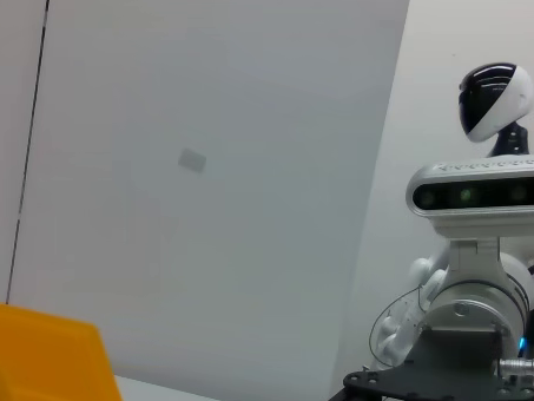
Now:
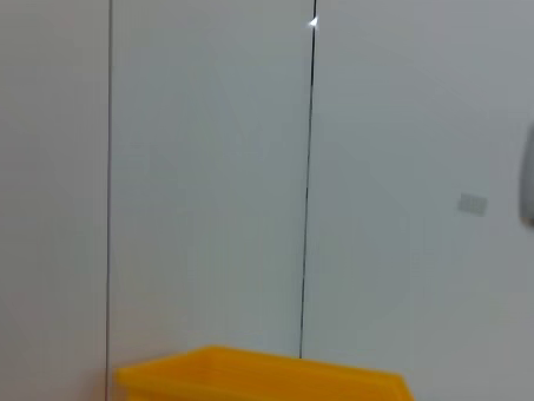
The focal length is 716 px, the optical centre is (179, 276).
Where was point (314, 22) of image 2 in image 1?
out of view
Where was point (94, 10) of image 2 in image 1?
out of view
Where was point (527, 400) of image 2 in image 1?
[219, 355]
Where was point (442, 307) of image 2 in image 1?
[153, 260]
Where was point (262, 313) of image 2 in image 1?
out of view
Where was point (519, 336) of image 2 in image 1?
[218, 295]
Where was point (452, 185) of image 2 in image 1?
[175, 139]
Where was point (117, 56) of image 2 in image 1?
out of view
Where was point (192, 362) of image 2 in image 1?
out of view
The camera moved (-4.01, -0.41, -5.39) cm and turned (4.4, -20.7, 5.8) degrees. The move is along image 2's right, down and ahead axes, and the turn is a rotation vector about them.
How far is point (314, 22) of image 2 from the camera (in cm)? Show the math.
Match in image 1: out of view, so can't triangulate
Depth by eye ~ 90.5 cm
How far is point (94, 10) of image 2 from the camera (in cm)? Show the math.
Match in image 1: out of view, so can't triangulate
Depth by eye ~ 55.0 cm
